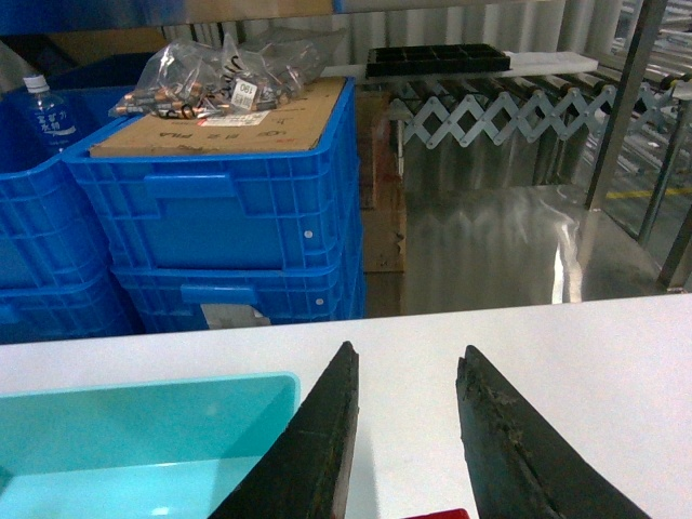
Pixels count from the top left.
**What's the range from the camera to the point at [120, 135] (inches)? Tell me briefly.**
The point at [120, 135] sits about 23 inches away.

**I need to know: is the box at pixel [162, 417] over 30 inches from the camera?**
no

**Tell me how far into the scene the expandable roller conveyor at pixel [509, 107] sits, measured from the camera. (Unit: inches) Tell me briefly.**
Close to 53 inches.

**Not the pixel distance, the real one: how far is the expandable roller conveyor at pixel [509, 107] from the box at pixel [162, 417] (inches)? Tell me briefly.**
~53 inches

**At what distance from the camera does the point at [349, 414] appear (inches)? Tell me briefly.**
Estimated at 3 inches.

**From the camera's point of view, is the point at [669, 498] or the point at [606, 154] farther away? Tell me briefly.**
the point at [606, 154]

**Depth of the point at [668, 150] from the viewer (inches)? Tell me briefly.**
Roughly 56 inches.

